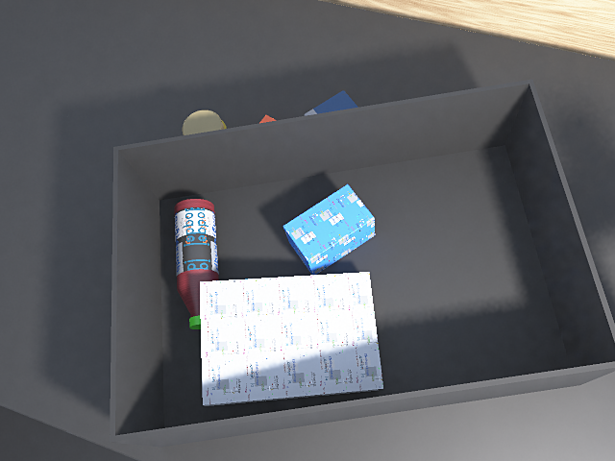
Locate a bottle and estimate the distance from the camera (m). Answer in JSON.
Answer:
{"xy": [195, 253], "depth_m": 0.869}

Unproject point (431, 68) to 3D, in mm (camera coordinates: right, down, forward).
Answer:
(223, -290, 1024)

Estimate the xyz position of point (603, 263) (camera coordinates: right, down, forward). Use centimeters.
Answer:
(44.8, 5.0, 85.6)

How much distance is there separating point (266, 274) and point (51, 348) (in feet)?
1.15

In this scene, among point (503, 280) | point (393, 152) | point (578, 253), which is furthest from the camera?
point (393, 152)

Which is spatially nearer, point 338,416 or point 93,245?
point 338,416

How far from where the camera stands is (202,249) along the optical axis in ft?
2.87

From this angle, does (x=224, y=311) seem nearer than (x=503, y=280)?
Yes

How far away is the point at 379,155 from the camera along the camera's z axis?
36.52 inches

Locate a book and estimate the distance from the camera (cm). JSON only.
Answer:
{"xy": [287, 338], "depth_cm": 80.1}

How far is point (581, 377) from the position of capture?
27.55 inches

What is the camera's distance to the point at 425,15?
1.13 m

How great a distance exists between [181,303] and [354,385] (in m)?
0.30

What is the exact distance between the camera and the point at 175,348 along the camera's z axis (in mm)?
880

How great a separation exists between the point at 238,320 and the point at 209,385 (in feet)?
0.31

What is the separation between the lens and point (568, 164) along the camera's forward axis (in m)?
0.92

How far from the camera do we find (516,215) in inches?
35.34

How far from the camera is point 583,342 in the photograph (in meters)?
0.74

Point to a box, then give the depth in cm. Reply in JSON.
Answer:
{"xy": [331, 230], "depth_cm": 84.9}

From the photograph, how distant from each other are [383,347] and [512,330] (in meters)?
0.19
